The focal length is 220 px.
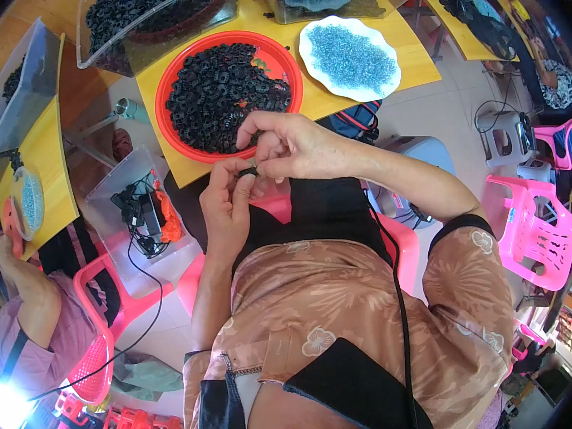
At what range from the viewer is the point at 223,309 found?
30.0cm

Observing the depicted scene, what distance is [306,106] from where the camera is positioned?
347mm

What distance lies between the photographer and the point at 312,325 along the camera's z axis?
0.22 m

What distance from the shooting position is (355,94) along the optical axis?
1.045 feet

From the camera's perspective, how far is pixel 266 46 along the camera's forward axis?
298mm

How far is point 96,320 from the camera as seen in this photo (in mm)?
400

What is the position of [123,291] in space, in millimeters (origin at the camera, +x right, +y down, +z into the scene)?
(-573, 273, 597)

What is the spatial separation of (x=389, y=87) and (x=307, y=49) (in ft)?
0.51

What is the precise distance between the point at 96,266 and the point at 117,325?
0.28 meters

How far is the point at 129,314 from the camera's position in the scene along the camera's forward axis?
622 mm

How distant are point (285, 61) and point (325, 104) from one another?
10.2 centimetres

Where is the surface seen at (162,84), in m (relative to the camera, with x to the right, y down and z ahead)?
(-0.207, -0.226, 0.288)

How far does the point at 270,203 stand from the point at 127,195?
476mm

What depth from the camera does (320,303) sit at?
9.36 inches

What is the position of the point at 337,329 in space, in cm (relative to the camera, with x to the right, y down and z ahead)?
(5.5, 11.8, 20.3)

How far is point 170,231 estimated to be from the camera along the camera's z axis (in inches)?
22.65
